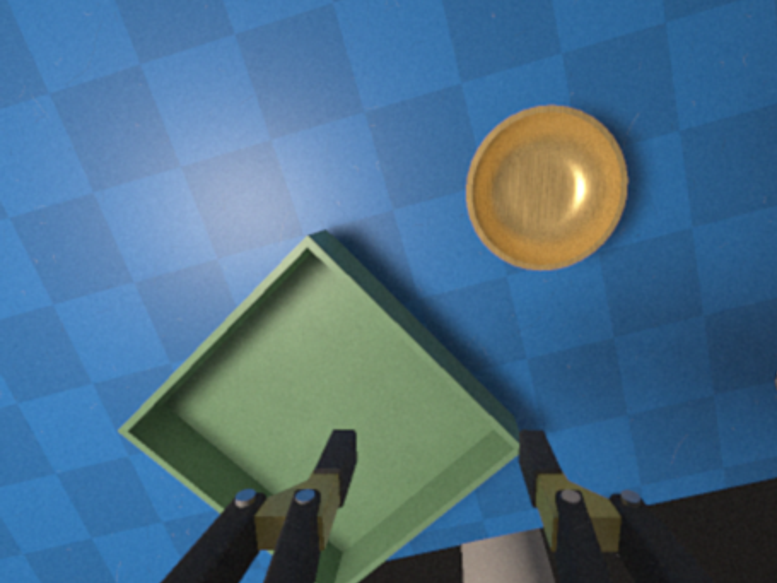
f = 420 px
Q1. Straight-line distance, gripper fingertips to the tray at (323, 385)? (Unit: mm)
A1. 143

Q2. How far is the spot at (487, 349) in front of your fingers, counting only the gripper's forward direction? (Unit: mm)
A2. 120

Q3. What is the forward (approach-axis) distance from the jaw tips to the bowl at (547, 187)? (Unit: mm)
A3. 112

